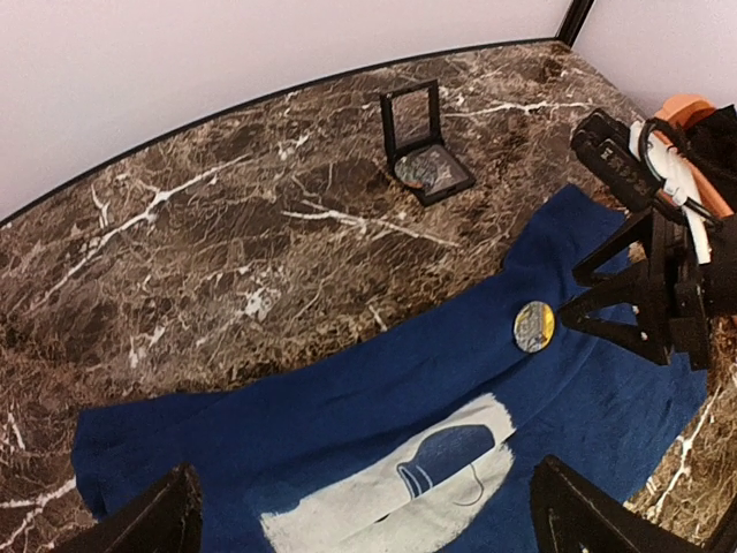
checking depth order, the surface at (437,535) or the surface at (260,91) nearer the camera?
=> the surface at (437,535)
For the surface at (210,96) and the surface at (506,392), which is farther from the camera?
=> the surface at (210,96)
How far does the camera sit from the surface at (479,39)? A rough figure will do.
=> 569 mm
